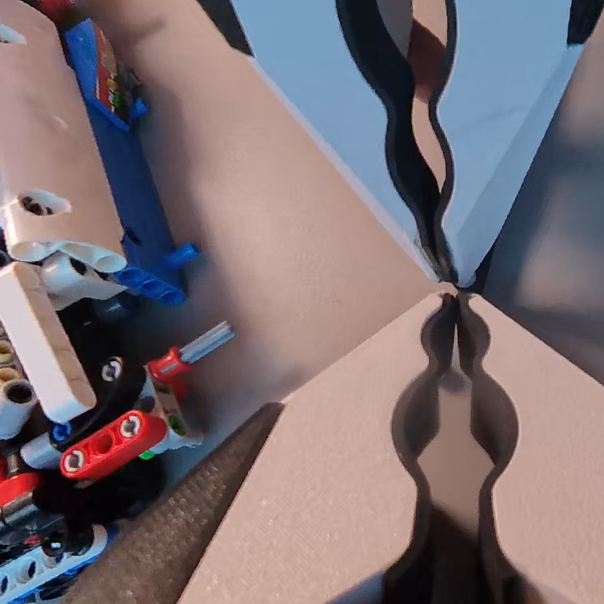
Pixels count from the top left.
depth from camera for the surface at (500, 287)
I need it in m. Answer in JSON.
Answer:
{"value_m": 0.149}
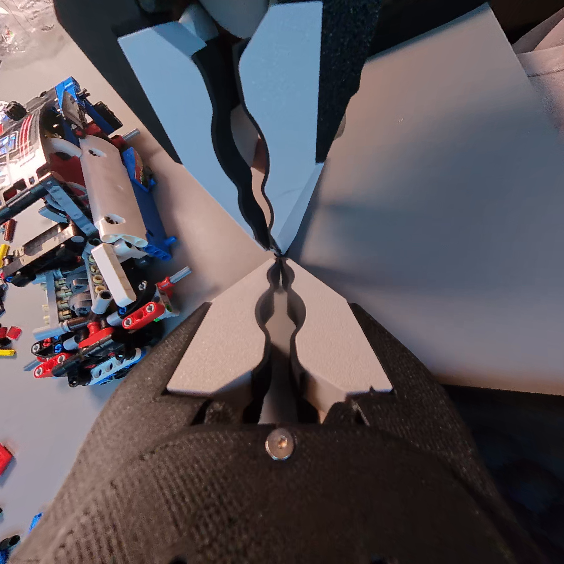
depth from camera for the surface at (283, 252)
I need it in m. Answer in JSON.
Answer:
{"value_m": 0.144}
